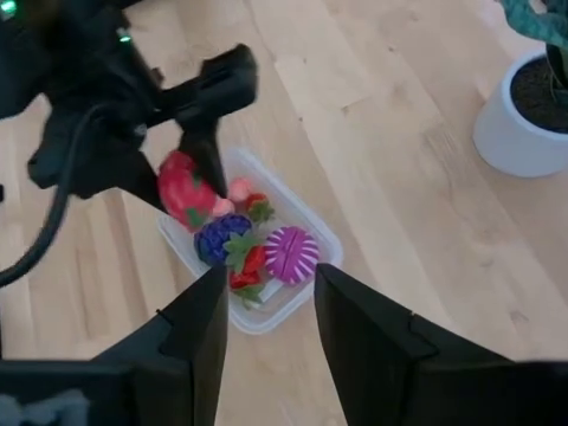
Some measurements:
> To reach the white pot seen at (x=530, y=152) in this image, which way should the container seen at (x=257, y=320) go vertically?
up
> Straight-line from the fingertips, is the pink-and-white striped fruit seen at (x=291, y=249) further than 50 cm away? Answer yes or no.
no
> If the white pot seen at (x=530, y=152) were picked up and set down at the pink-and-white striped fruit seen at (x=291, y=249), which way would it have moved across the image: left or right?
left
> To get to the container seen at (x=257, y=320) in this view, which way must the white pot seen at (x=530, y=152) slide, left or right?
left
